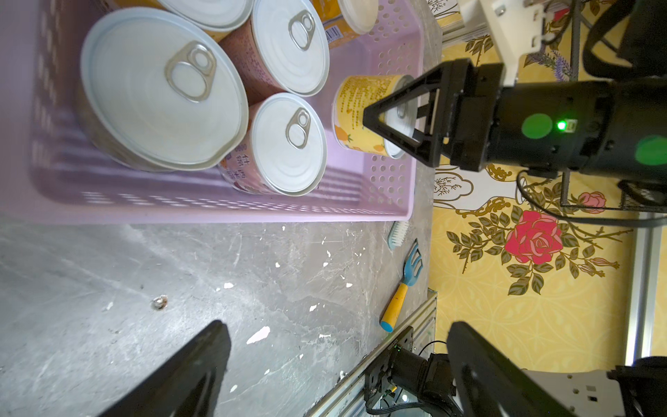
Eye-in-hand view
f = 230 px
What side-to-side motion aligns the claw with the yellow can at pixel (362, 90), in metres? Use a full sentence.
With respect to the gripper tips, the lateral displacement of the yellow can at pixel (362, 90) is 0.027 metres right.
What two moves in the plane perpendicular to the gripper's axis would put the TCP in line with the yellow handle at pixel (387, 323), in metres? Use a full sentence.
To line the gripper up with the yellow handle at pixel (387, 323) in its own frame, it should move 0.099 metres right and 0.299 metres down.
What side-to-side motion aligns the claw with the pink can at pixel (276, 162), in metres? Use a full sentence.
With respect to the gripper tips, the lateral displacement of the pink can at pixel (276, 162) is 0.044 metres left.
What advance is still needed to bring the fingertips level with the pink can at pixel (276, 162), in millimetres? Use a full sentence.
Along where the gripper points, the separation between its tips and the pink can at pixel (276, 162) is 108 millimetres.
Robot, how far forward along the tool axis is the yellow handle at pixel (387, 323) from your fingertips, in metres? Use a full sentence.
To be level with the yellow handle at pixel (387, 323), the gripper must still advance 0.231 metres.
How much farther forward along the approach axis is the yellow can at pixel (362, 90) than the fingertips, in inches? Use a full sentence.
The gripper's remaining advance to be level with the yellow can at pixel (362, 90) is 7.3 inches.
